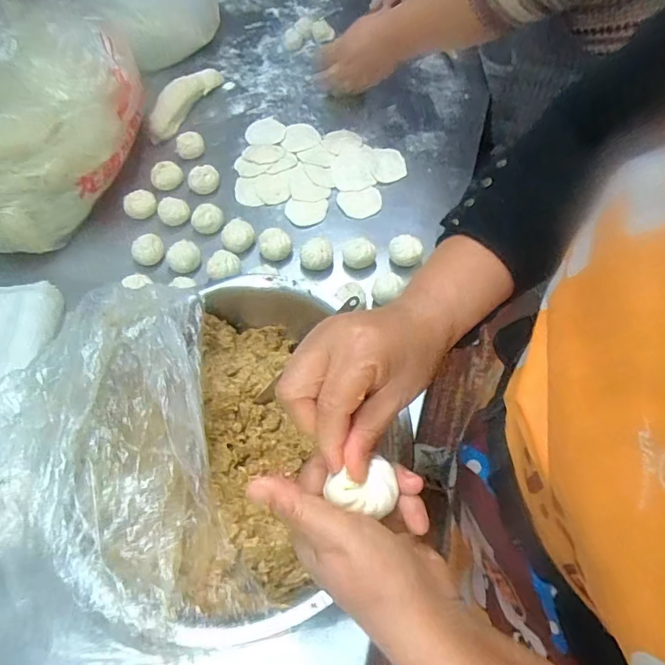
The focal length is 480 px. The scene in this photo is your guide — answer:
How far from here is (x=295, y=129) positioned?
75.2cm

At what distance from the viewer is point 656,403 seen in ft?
0.607

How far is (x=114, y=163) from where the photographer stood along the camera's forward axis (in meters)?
0.636

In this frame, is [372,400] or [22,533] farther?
[22,533]

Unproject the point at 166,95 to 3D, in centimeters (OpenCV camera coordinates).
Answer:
(-25.7, -36.4, 73.9)

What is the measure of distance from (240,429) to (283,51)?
2.297 ft

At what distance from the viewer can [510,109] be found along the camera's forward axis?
76.9cm

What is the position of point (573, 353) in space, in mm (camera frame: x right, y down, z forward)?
(116, 10, 238)

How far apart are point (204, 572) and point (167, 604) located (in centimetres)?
3.7

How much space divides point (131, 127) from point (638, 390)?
0.672 m

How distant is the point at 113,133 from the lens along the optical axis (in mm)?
602

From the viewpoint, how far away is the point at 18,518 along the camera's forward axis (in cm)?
34.7

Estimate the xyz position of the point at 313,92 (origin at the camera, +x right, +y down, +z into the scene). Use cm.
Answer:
(-3.3, -39.6, 80.1)

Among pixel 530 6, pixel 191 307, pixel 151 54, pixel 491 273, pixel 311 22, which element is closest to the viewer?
pixel 491 273

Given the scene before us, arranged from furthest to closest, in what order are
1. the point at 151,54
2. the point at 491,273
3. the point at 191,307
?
the point at 151,54, the point at 191,307, the point at 491,273

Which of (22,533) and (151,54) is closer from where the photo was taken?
(22,533)

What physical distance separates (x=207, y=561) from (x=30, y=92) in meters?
0.540

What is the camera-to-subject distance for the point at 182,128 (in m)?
0.733

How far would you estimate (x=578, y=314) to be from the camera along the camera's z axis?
241 mm

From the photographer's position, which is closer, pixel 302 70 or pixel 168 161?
pixel 168 161

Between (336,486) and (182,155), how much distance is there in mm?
611

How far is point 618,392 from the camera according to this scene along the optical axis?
0.658 ft

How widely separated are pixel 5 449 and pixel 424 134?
67.7cm
